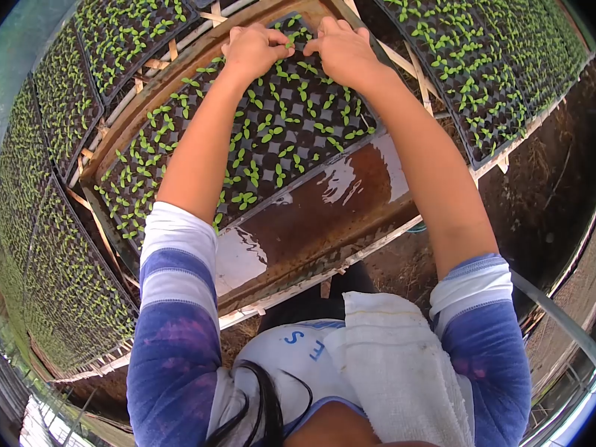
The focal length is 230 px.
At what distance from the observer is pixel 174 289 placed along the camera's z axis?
0.620ft

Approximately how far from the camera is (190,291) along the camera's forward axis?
0.653 feet

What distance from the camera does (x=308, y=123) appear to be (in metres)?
0.366

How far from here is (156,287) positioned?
0.186m

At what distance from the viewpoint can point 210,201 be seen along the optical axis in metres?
0.279

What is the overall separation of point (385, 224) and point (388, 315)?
0.227 m

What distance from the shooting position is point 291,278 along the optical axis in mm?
449

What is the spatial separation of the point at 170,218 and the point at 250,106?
24.4cm

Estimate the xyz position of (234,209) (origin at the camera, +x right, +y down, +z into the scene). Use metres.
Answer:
(-0.119, -0.026, 0.420)

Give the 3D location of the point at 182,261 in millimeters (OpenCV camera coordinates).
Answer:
(-120, 40, 215)

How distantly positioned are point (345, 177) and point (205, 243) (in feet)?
0.937

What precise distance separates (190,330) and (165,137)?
0.372 metres

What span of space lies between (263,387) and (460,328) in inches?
7.36

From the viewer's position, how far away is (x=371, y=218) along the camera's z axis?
1.465ft

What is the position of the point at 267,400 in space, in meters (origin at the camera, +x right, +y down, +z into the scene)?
(-0.024, 0.144, 0.144)

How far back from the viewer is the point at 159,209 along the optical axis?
236 millimetres

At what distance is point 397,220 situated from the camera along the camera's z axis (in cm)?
40.0

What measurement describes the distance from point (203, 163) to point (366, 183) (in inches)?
12.05
